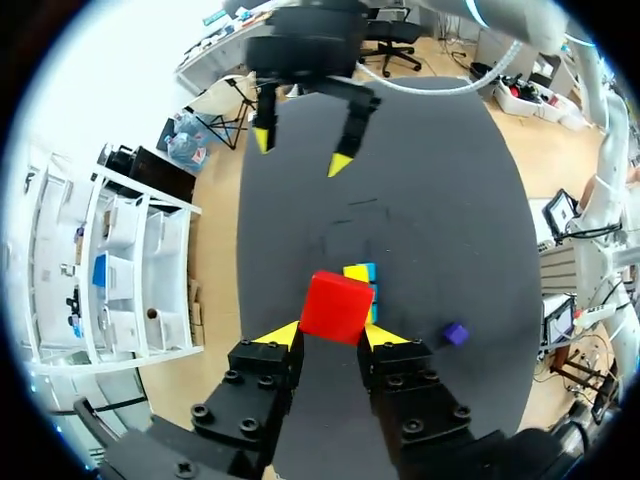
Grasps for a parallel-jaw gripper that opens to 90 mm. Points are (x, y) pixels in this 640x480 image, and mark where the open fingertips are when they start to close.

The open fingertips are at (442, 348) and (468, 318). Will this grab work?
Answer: Yes

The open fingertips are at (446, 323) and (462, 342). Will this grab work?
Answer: Yes

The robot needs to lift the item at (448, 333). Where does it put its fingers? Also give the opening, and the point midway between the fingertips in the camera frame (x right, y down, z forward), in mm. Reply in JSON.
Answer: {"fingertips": [[444, 343], [464, 322]], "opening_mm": 53, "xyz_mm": [227, 161, 310]}

